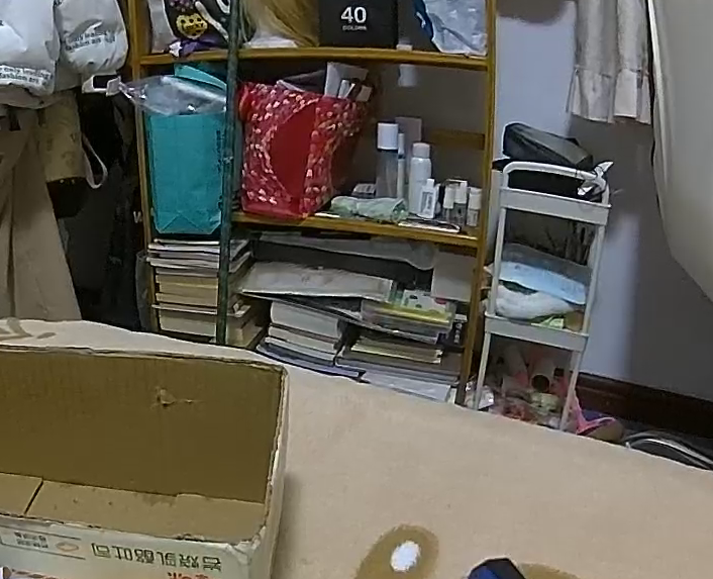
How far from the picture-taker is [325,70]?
1113mm

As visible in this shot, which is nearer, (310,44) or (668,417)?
(310,44)

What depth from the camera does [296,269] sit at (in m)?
1.262

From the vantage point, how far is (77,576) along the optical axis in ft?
0.773

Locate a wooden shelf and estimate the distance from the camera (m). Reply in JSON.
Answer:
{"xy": [373, 227], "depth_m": 1.154}

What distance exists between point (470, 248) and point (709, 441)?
0.787 metres

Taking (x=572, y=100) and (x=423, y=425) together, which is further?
(x=572, y=100)

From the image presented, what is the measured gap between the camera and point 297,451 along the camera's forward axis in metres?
0.472

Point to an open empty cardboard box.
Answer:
(54, 509)

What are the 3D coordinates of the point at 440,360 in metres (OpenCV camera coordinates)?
(0.170, 0.136, 1.234)

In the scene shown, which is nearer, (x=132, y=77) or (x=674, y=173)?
(x=674, y=173)

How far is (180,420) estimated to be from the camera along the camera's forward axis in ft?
1.207

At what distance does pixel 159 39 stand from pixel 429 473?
1.013 meters

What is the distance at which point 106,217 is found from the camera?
132.9 centimetres

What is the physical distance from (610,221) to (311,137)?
67.1 centimetres

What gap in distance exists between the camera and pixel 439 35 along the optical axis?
104.2 cm

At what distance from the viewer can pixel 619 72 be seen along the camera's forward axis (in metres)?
1.019

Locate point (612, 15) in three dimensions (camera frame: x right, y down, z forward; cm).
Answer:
(51.0, -52.2, 103.6)

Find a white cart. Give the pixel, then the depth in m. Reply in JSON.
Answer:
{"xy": [545, 277], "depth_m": 1.128}

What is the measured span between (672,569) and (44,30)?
1.102m
